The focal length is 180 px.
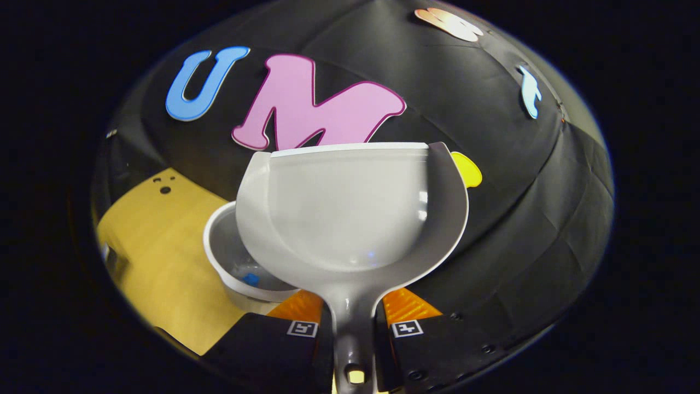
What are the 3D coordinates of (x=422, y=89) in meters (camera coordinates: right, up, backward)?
(0.181, 0.322, -0.330)

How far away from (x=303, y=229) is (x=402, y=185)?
0.105m

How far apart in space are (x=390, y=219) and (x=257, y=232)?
118mm

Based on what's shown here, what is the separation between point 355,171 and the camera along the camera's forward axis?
0.546ft

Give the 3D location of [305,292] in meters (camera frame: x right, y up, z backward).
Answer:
(-0.033, -0.075, -0.108)

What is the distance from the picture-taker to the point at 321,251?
150 millimetres

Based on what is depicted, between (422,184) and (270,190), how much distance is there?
153 mm

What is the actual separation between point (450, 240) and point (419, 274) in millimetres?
38

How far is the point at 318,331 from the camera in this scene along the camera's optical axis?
62 millimetres

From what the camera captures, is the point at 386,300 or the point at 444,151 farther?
the point at 444,151

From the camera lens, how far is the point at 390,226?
153 mm

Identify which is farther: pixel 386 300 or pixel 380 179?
pixel 380 179

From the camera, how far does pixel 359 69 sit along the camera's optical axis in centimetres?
30.1

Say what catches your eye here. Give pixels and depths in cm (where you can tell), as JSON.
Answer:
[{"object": "dustpan", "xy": [350, 213], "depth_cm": 15.8}, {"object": "bin", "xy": [229, 268]}]

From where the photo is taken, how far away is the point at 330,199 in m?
0.162

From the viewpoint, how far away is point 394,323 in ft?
0.214

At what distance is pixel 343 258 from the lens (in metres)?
0.147
